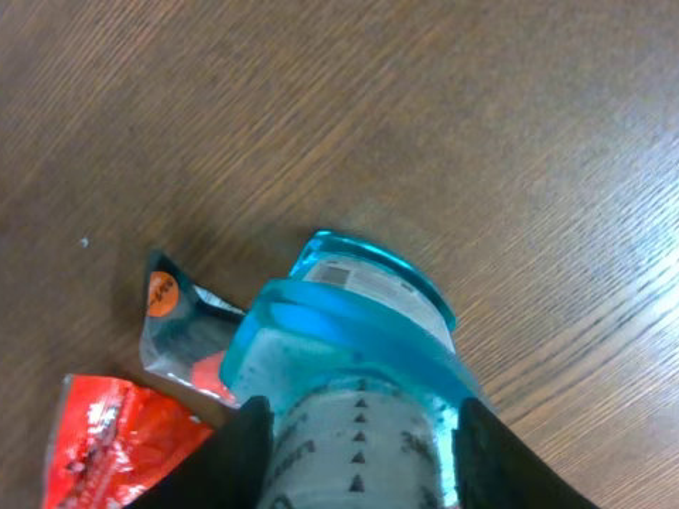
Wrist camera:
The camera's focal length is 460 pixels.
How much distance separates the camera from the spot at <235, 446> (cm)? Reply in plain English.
The camera is 7.2 cm from the spot at <235, 446>.
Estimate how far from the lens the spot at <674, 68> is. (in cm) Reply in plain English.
Approximately 20.0 cm.
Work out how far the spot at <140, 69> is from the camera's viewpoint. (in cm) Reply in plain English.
Maybe 22.9 cm.
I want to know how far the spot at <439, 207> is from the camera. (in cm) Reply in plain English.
Looks like 22.4 cm.
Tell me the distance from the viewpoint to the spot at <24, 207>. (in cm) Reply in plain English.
I'd say 25.0 cm.
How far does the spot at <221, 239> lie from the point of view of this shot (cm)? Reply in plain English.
It's roughly 24.1 cm from the lens.
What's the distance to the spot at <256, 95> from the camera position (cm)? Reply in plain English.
22.4 cm.
